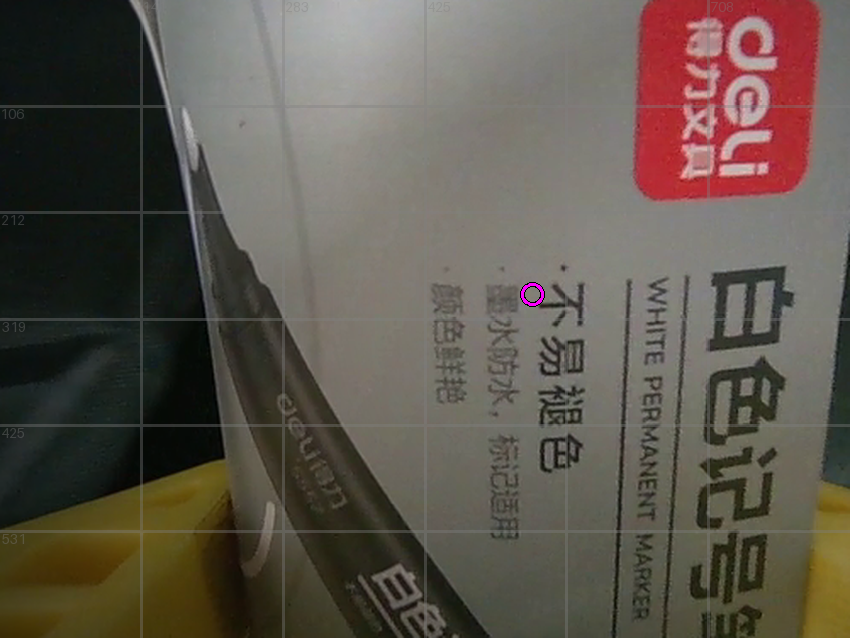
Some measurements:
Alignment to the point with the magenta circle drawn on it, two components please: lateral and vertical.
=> right 0.2 cm and up 4.3 cm
